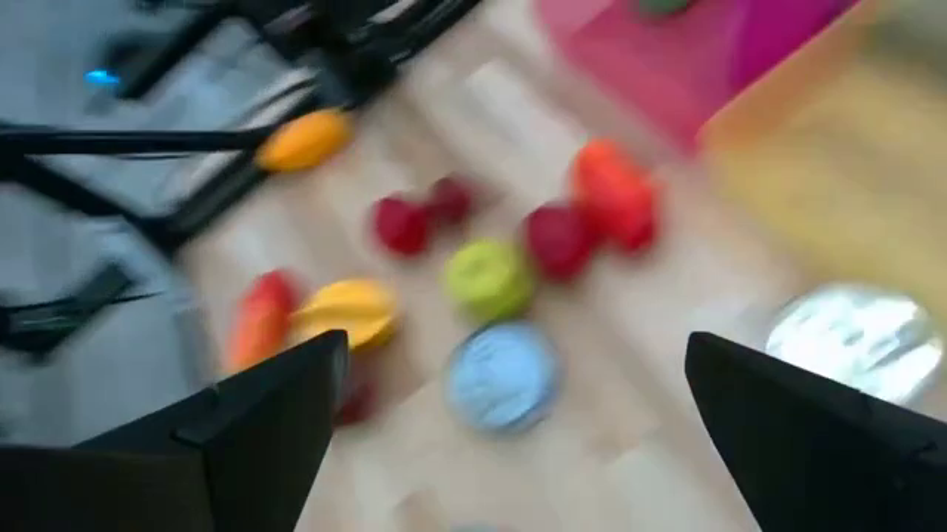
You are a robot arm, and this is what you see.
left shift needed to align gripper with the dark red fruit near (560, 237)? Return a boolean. false
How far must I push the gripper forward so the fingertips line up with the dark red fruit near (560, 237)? 29.3 cm
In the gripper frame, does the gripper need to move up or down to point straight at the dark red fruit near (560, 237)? down
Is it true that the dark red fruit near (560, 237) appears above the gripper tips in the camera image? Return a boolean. true
